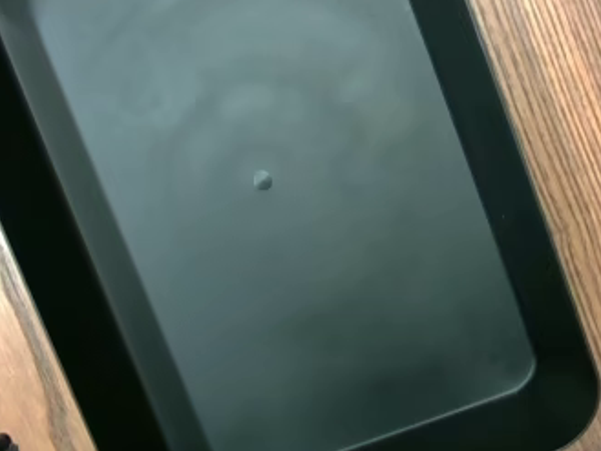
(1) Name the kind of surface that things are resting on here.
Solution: A wood-grain surface
(2) Give the depth of the black tray at (260, 201) relative to the camera. Use centimeters.
Solution: 25.8 centimetres
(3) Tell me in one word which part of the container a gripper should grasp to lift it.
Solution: Rim
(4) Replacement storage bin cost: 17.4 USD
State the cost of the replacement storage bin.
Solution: The replacement storage bin costs 17.4 USD.
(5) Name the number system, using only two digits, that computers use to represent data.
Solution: Binary
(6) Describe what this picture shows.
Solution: A dark, empty rectangular tray with rounded corners, seen from above on a brown wood-grain surface.
